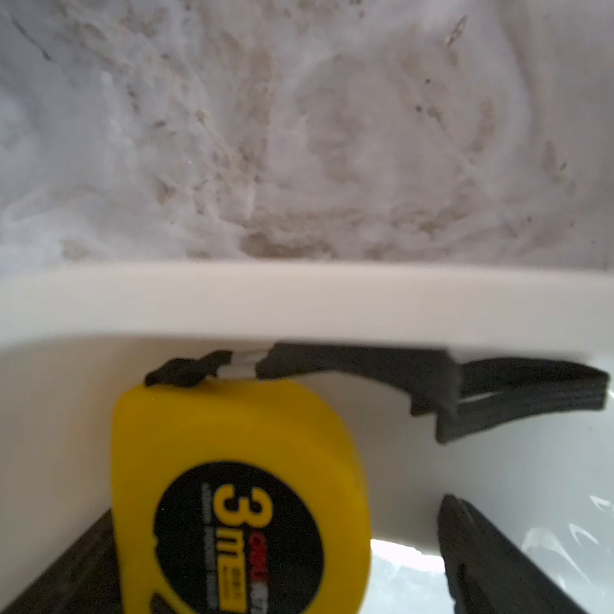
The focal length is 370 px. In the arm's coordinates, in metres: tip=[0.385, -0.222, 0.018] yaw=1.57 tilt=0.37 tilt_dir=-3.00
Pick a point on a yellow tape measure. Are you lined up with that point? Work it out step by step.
Yellow tape measure: pixel (240, 502)
Spot straight below the gripper: (292, 521)
Gap right in the picture ~ -0.008 m
Gap up in the picture ~ 0.019 m
Picture right, in the arm's axes = (cos(yaw), sin(yaw)) = (cos(1.57), sin(1.57)) = (0.001, 1.000)
Picture up, in the arm's axes = (-sin(yaw), cos(yaw)) = (-1.000, 0.001)
Move = gap right * picture right + gap up * picture up = -0.008 * (0.001, 1.000) + 0.019 * (-1.000, 0.001) = (-0.019, -0.008) m
Target = tip + move = (0.385, -0.222) + (-0.019, -0.008) = (0.366, -0.230) m
Distance to move = sqrt((-0.019)**2 + (-0.008)**2) = 0.021 m
Lined up (within 0.02 m)? 0.021 >= 0.02, so no
